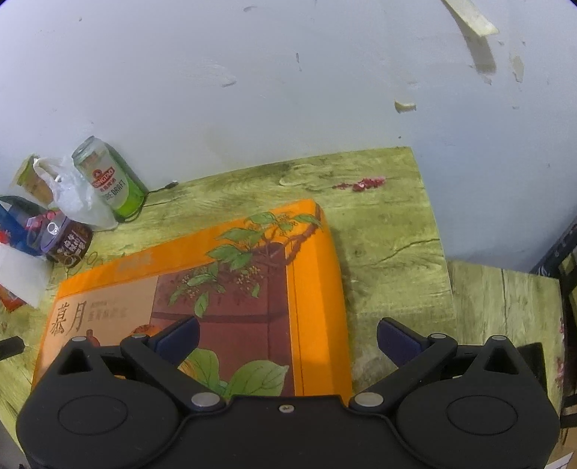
Prompt: So how far away from us is the surface at (440, 56) in this picture, in cm?
Response: The surface at (440, 56) appears at a camera distance of 24.8 centimetres.

Prompt: Distance between the surface at (138, 284) and the surface at (167, 308) please
In cm, please.
Response: The actual distance between the surface at (138, 284) and the surface at (167, 308) is close to 5.8 centimetres.

Prompt: Is the surface at (326, 400) nearer the camera than the surface at (167, 308) is? (Y/N)
Response: Y

Prompt: Estimate how far from the lens the surface at (284, 18) is. In cm, please.
Response: The depth at the surface at (284, 18) is 24.4 centimetres.

Prompt: Quick sanity check: the surface at (388, 258) more than 52 centimetres out from the camera? (Y/N)
Response: N

